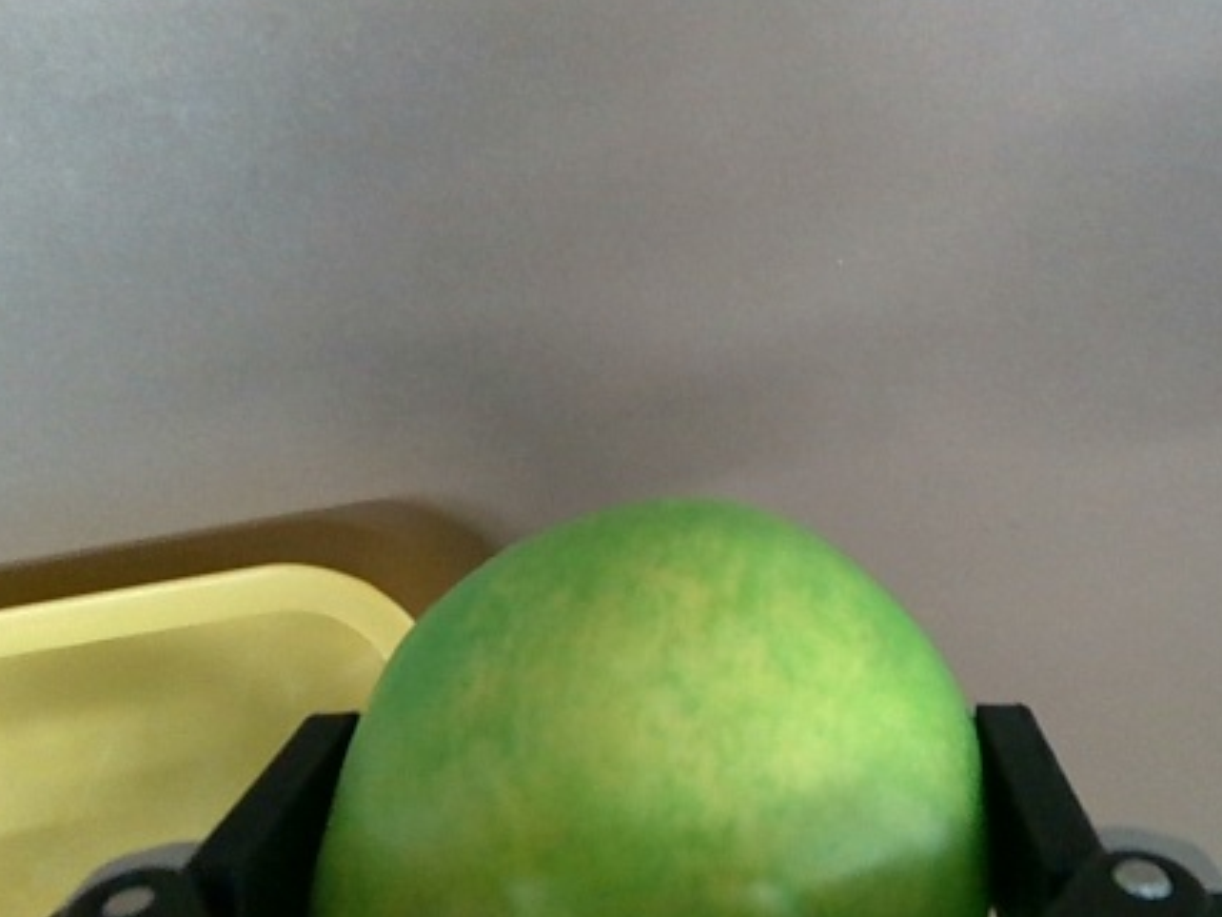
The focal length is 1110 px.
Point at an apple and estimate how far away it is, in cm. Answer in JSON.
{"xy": [663, 764], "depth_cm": 10.9}
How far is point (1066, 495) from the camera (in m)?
0.30
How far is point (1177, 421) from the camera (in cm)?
29.2
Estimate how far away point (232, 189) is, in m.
0.28
